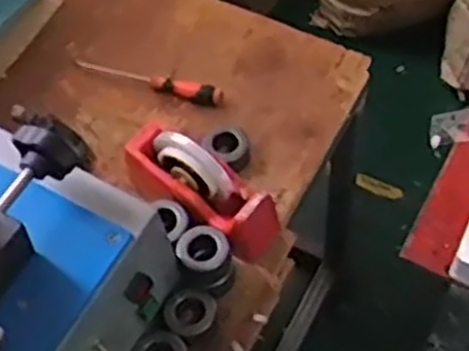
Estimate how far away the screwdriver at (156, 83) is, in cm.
113.6
